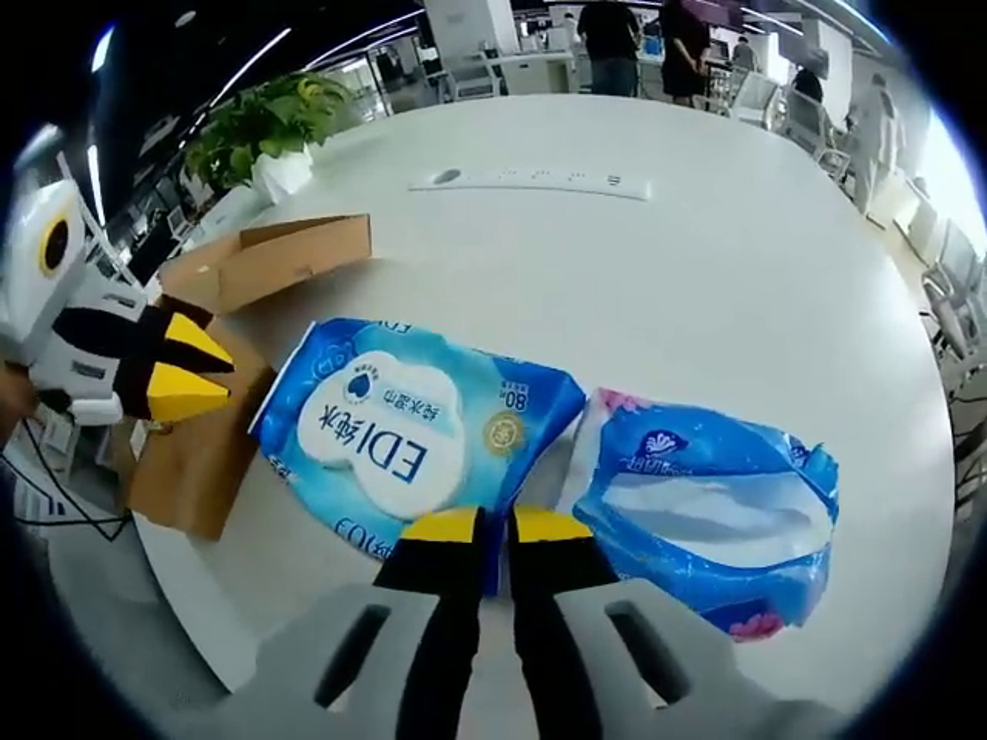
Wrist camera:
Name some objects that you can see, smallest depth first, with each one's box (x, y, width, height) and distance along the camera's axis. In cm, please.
1. blue tissue package: [251, 319, 333, 241], 14.8 cm
2. white power strip: [409, 168, 242, 34], 29.7 cm

